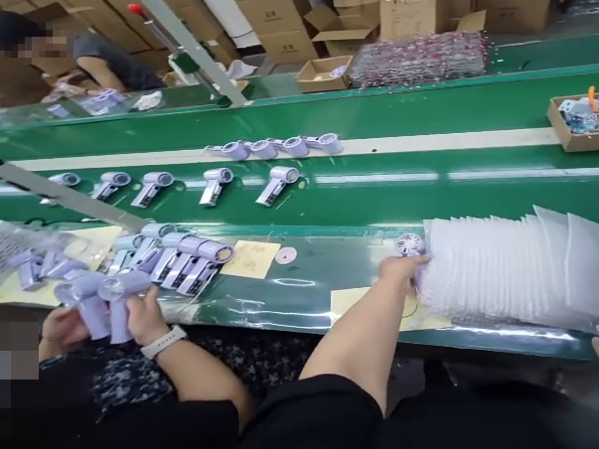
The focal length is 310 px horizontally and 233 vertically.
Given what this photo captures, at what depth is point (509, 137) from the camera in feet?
2.292

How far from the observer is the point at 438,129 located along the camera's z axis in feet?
3.769

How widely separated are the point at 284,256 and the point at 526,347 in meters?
0.525

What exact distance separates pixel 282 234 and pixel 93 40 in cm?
199.0

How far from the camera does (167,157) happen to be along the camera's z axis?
112.1cm

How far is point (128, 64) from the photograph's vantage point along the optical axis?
1860mm

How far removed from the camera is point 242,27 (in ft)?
9.166

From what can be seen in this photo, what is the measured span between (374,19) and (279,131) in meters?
2.258

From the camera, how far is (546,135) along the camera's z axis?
67.5 cm

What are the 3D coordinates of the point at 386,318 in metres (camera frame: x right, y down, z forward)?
(0.107, 0.150, 0.386)

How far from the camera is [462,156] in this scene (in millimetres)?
748

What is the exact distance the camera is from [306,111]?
3.860ft

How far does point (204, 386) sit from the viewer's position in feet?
2.108

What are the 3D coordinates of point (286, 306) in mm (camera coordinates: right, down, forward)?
(-17, 220, 707)

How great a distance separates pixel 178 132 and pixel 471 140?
4.859 ft

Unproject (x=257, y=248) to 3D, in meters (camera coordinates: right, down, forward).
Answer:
(-0.090, 0.073, 0.809)
